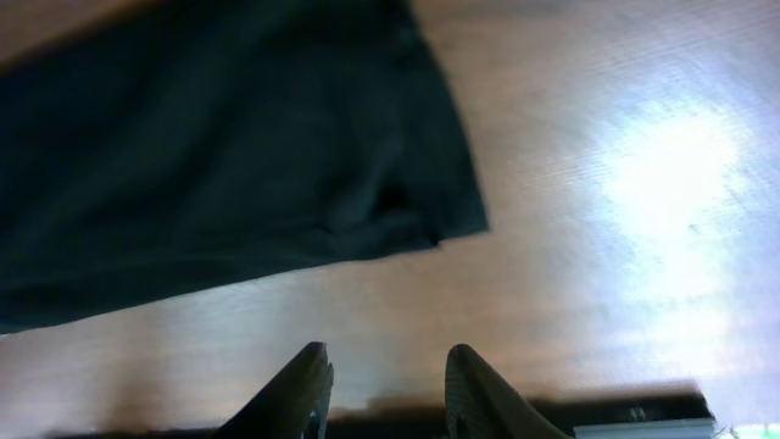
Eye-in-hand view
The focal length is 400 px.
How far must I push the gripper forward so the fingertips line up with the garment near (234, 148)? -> around 0.136 m
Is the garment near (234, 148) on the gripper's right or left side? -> left
